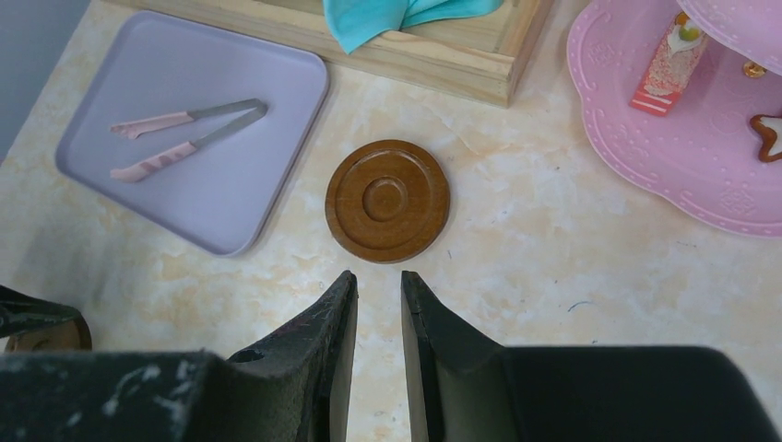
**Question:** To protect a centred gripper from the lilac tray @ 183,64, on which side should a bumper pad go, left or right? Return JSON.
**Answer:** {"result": "left"}

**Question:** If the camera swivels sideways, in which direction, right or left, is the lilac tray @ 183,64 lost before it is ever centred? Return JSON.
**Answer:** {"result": "right"}

